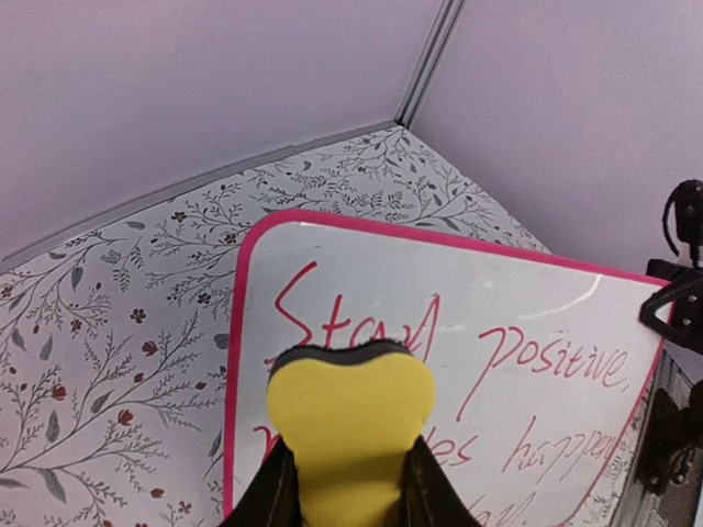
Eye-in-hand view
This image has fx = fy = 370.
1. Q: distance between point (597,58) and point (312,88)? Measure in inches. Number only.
18.6
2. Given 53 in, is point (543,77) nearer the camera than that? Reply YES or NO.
YES
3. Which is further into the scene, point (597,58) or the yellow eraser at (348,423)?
point (597,58)
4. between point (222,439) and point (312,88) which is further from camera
point (312,88)
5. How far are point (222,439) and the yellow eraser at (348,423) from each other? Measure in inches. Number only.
10.8
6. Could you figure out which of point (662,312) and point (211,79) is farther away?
point (211,79)
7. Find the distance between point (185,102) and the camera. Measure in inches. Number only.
15.8
